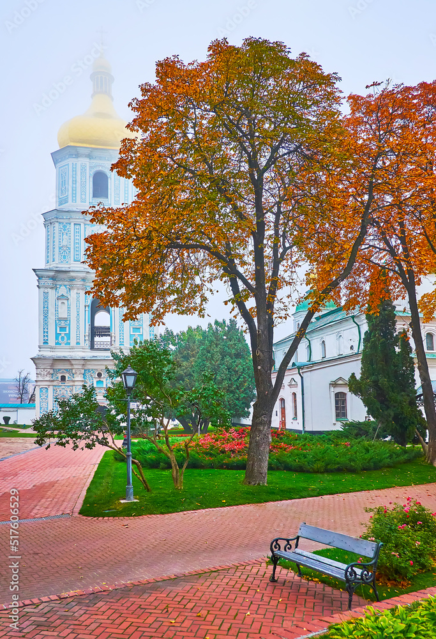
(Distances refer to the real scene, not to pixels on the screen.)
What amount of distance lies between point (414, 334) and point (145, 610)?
15.3 metres

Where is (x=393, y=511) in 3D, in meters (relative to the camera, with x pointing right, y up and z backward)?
(2.69, -2.94, -7.80)

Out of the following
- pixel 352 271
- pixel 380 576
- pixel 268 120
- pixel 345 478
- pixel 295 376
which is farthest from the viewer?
pixel 295 376

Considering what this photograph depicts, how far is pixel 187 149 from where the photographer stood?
12.6 meters

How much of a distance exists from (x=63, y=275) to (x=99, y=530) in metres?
40.5

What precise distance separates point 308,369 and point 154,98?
2128cm

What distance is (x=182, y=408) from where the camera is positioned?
42.4 ft

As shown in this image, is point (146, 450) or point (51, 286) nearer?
point (146, 450)

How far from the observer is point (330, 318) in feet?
105

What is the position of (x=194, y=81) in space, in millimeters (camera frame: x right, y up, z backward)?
(-594, 5977, -12805)

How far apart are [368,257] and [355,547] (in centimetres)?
1443

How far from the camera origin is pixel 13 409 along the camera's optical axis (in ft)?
163

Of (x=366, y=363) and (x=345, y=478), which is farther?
(x=366, y=363)

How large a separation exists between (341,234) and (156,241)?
6977mm

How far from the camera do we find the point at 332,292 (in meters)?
15.0

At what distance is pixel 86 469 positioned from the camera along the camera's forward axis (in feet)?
66.0

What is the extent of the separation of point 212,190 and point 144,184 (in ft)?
5.59

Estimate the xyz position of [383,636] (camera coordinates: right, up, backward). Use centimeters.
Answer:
(138, -263, -424)

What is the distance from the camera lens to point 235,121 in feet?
43.5

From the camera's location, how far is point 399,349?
2119cm

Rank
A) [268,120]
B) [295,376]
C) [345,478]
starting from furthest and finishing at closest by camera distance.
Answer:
[295,376] > [345,478] > [268,120]

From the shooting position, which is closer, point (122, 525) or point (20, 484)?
point (122, 525)

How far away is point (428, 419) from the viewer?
60.1 ft
